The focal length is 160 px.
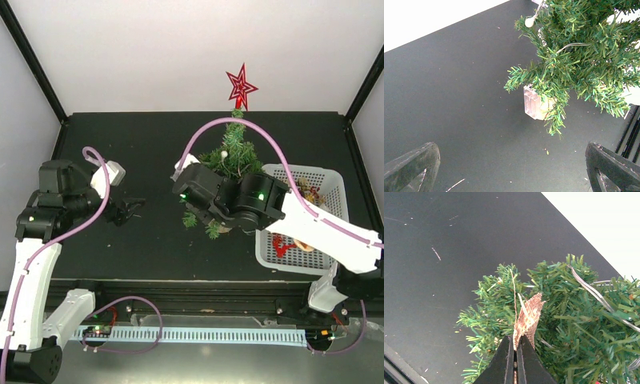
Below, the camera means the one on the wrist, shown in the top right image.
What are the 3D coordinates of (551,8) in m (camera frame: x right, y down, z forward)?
(0.050, -0.114, 0.200)

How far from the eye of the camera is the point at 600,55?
19.7 centimetres

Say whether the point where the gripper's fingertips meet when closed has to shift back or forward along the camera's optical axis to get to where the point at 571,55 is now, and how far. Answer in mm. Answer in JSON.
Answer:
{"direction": "forward", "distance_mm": 123}

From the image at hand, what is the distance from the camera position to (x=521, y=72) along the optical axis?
10.35 inches

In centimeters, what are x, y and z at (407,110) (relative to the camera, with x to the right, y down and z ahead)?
(-27.3, 3.4, 40.4)

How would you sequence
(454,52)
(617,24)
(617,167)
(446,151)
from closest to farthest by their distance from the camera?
(617,167)
(617,24)
(446,151)
(454,52)

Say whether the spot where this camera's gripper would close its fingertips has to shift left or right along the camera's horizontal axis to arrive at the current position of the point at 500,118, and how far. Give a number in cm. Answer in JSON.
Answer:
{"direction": "left", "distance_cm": 3.3}

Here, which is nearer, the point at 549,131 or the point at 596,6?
the point at 596,6

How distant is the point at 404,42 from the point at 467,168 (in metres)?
0.486

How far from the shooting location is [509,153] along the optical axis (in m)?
0.367

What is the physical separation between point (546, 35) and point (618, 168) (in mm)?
208

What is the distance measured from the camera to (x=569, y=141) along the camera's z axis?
1.306ft

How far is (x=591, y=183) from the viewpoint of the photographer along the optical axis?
8.8cm

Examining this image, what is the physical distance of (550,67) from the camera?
202mm

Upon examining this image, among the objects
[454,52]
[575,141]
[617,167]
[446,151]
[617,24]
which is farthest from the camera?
[454,52]

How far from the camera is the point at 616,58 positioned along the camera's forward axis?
0.198 m

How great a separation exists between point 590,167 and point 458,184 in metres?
0.314

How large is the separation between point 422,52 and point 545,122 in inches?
18.21

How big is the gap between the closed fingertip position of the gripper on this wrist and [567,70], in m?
0.149

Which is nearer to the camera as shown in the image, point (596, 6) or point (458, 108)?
point (596, 6)

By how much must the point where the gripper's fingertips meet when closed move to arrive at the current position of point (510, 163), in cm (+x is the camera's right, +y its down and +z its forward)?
(-0.4, 11.7, 26.0)

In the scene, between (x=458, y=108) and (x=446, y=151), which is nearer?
(x=446, y=151)

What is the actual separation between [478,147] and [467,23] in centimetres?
51.7

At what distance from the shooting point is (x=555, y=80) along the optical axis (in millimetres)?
232

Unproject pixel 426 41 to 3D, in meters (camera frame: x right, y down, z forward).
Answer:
(-0.309, -0.198, 0.559)

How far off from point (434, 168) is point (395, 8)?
57.4 cm

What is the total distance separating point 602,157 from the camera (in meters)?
0.077
